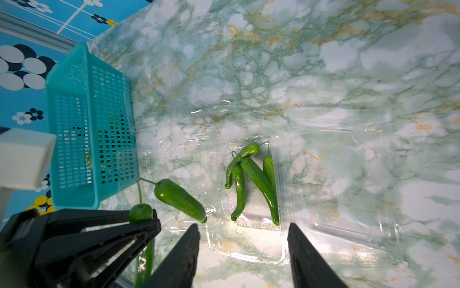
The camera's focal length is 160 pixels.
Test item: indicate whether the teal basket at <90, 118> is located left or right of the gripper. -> left
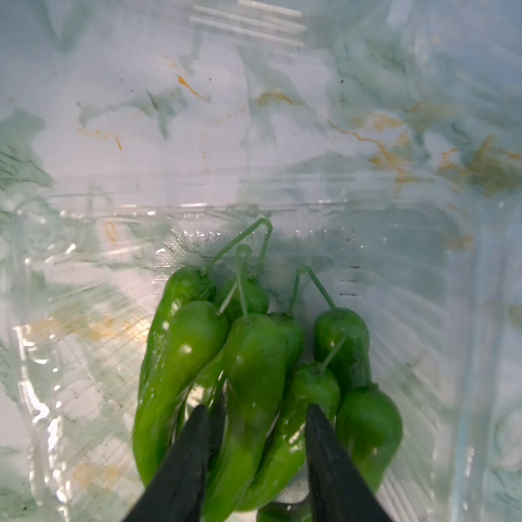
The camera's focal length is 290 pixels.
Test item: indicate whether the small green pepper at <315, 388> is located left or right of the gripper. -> right
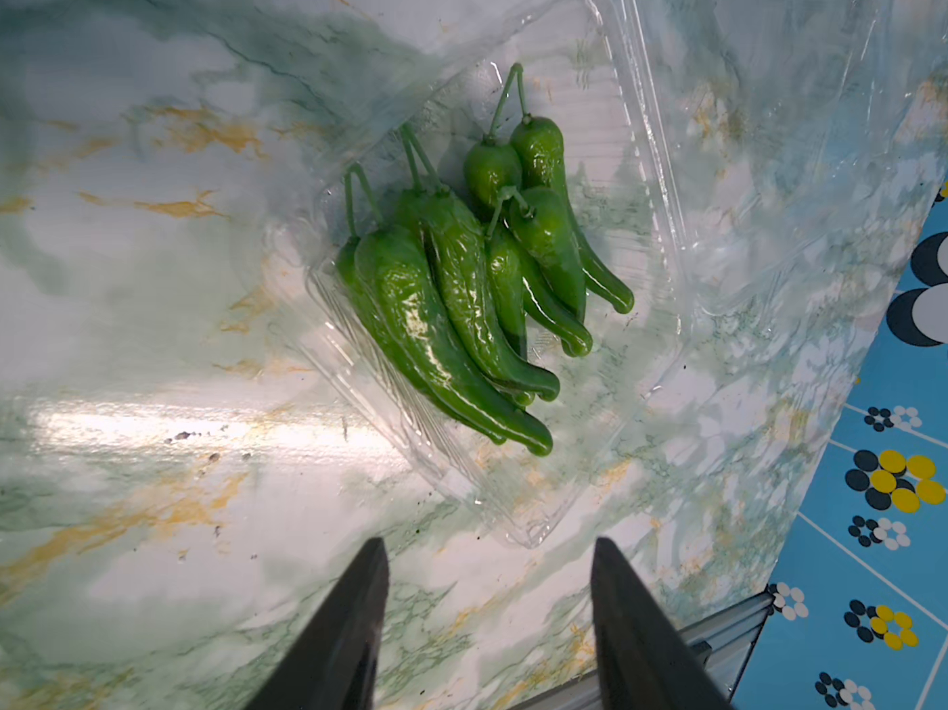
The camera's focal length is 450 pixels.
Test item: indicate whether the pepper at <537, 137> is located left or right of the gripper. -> right
